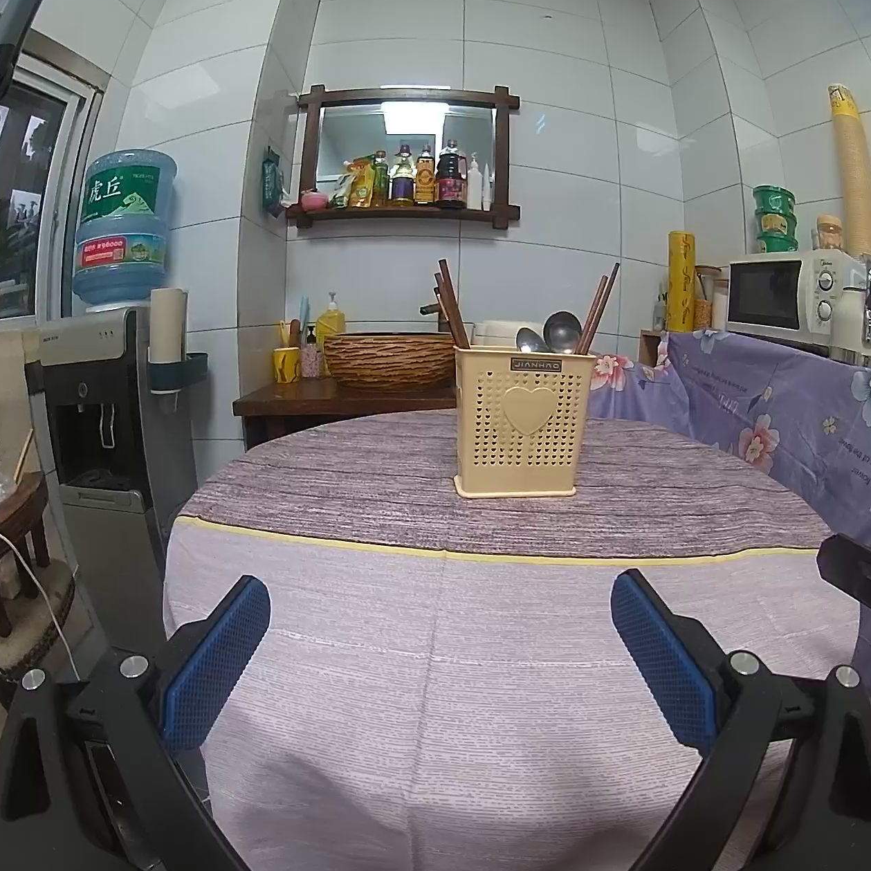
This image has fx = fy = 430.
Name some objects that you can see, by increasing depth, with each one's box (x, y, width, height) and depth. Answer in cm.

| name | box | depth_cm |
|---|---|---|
| brown wooden chopstick | [439, 259, 31, 90] | 41.3 |
| beige plastic utensil holder | [455, 347, 141, 151] | 42.3 |
| metal spoon | [543, 311, 40, 43] | 45.8 |
| metal spoon | [516, 327, 35, 26] | 46.8 |
| blue water jug | [72, 149, 104, 157] | 66.2 |
| black water dispenser | [40, 306, 165, 348] | 74.8 |
| brown wicker basket | [324, 333, 131, 57] | 99.5 |
| wood framed mirror | [286, 84, 234, 146] | 114.9 |
| yellow cup | [273, 347, 27, 36] | 121.1 |

